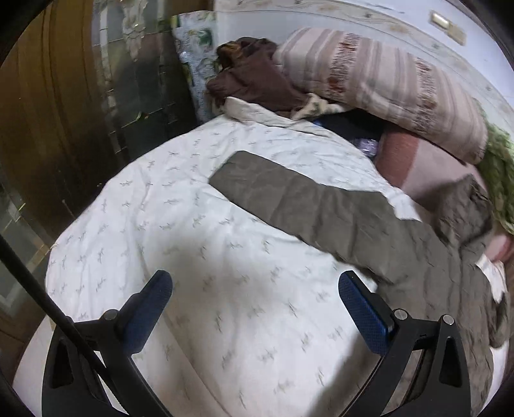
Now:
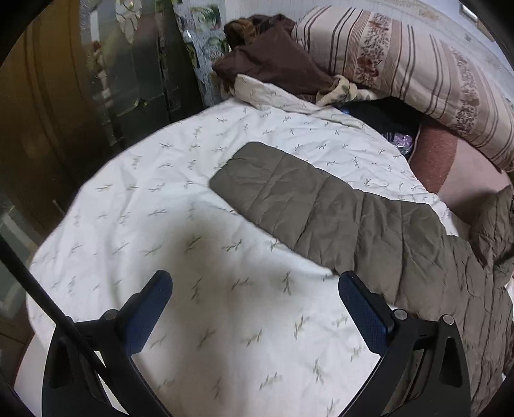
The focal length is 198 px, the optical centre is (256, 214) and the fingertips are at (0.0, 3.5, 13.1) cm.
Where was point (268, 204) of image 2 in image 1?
[251, 193]
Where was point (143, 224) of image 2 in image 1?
[159, 209]
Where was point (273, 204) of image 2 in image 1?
[254, 193]
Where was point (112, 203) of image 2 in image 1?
[133, 195]
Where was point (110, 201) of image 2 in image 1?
[131, 194]
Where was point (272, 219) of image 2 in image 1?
[253, 203]
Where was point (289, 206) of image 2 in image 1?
[266, 194]
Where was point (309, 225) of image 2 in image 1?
[281, 208]
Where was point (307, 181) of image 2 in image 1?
[280, 178]
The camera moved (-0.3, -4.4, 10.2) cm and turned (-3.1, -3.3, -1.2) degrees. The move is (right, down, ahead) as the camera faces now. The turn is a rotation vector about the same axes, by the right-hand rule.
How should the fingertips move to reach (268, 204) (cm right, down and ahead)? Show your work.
In image 1: (251, 193)
Lens distortion: small
With the camera's turn undone = (251, 193) rotated by (3.1, 3.3, 1.2) degrees = (263, 182)
Shift in y = 182 - 204 = -22 px
Pixels from centre = 182 - 214 = -32 px
Depth = (focal length × move down - pixels from centre × move ahead) / shift = (198 × (-4.4) - (-32) × 10.2) / (-22) = (-871.2 - (-326.4)) / (-22) = -544.8 / (-22) = 24.8 cm
Right of the camera = (x - centre x) × depth / focal length = (268 - 256) × 24.8 / 198 = 1.5 cm
Down from the camera = (y - centre y) × depth / focal length = (204 - 214) × 24.8 / 198 = -1.3 cm
Offset = (right, down, depth) - fingertips = (1.5, -1.3, 24.8) - (0.0, 3.5, 13.1) = (1.5, -4.8, 11.7) cm
Would closing now pinch that exact spot? no
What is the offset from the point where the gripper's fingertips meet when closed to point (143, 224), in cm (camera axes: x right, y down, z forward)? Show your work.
In image 1: (159, 209)
Lens distortion: too large to triangulate
Depth ≈ 23.3 cm
Right of the camera ≈ -15.0 cm
Down from the camera ≈ 1.3 cm
Offset = (right, down, depth) - fingertips = (-15.0, 1.3, 23.3) - (0.0, 3.5, 13.1) = (-15.0, -2.2, 10.2) cm
Would closing now pinch that exact spot? no
